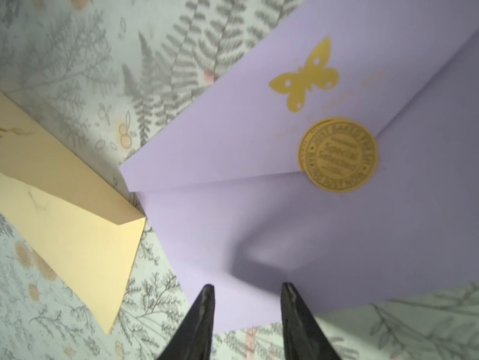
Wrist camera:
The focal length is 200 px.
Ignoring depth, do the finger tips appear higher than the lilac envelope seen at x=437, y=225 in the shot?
no

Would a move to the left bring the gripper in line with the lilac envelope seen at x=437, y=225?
no

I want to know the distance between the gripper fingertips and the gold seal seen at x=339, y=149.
approximately 2.9 in

